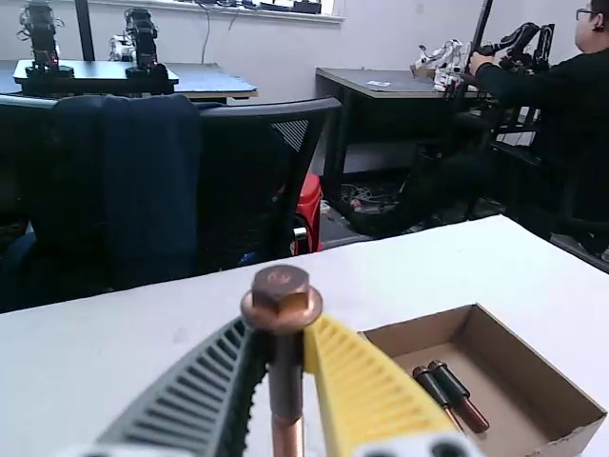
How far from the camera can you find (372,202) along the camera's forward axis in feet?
9.20

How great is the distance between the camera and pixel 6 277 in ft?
2.87

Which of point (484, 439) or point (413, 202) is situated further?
point (413, 202)

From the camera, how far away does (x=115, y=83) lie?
4.312 ft

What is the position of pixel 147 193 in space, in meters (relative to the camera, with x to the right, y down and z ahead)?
(-0.213, -0.050, 0.574)

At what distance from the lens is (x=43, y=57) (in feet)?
4.32

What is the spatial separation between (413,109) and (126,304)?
2.54m

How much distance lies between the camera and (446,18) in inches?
110.39

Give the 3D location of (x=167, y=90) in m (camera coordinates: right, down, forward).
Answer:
(-0.447, -0.452, 1.391)

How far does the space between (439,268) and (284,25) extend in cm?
231.9

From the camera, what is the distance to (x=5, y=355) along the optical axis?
1.395 feet

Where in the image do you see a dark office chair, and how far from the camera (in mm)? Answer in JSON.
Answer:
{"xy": [242, 162], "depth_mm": 710}

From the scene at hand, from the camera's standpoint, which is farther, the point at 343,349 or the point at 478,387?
the point at 478,387

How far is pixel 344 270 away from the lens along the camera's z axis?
587 mm

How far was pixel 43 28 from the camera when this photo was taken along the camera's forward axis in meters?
1.31

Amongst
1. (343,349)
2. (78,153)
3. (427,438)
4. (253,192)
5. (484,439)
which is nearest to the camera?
(427,438)

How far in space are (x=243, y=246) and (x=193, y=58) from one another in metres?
1.94

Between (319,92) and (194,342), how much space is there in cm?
254.6
